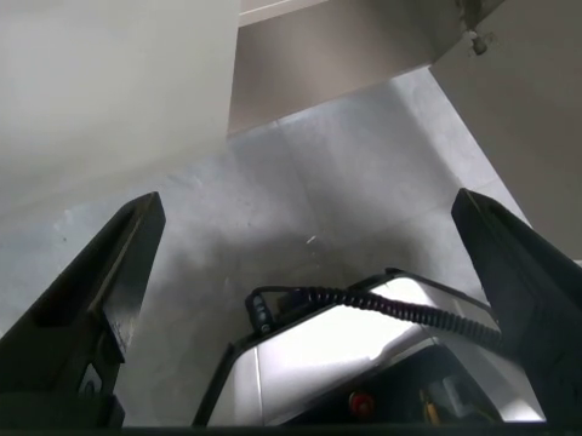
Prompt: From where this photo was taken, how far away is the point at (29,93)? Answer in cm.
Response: 22.1

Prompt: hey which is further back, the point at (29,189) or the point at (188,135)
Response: point at (188,135)

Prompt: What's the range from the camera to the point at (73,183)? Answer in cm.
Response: 38.3

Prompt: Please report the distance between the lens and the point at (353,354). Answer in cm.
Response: 48.3

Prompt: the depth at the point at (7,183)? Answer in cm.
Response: 31.7

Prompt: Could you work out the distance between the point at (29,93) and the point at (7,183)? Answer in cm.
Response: 13.5

